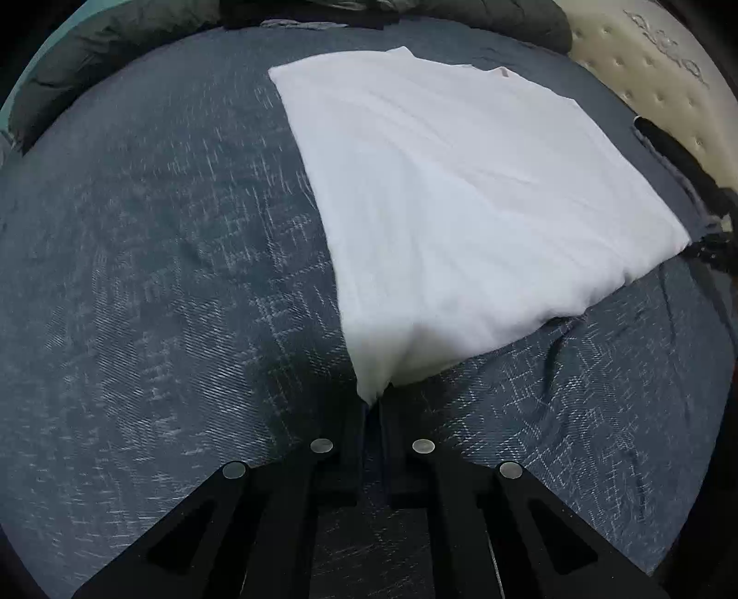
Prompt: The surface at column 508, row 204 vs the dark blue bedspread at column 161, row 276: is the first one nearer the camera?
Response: no

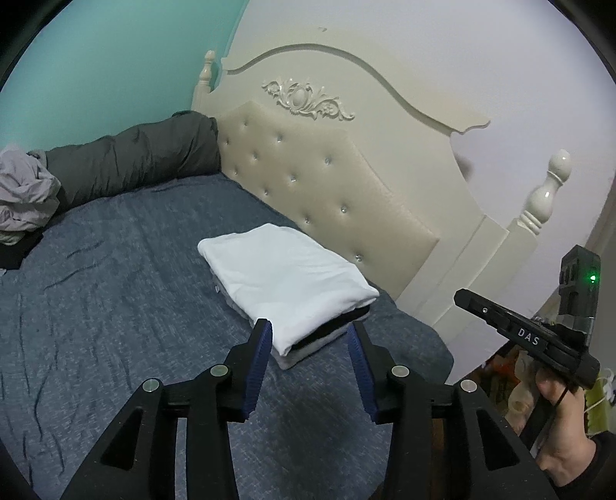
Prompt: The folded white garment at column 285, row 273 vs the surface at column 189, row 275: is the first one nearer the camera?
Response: yes

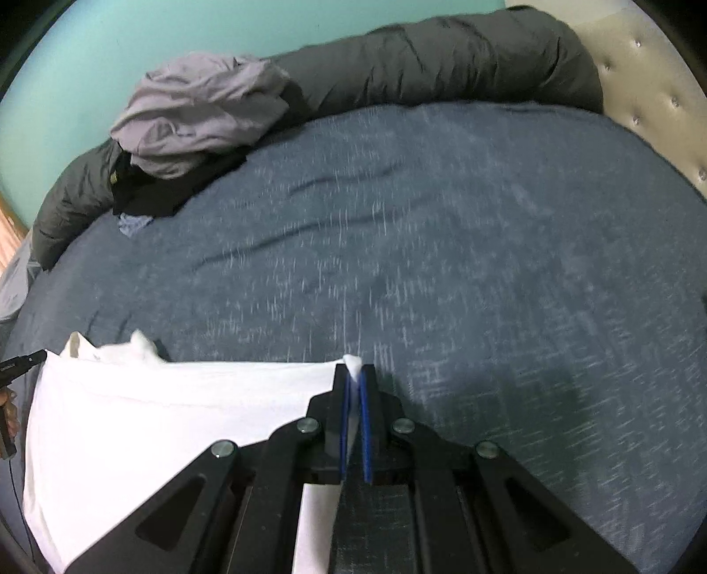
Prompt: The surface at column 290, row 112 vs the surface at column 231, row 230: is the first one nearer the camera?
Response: no

